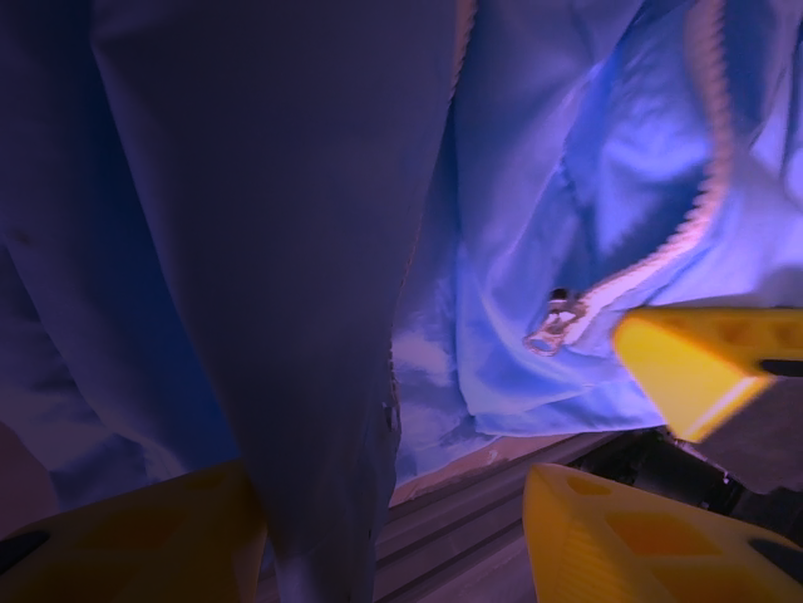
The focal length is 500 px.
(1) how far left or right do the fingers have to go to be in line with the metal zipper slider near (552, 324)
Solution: Right by 4.9 centimetres
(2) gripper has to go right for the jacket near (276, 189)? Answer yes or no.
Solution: No
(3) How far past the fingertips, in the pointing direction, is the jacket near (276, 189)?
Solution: Approx. 2.1 centimetres
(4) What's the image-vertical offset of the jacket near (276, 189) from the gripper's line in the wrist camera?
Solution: Up by 5.1 centimetres
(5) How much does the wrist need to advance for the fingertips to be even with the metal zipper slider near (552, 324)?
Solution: Approx. 6.8 centimetres
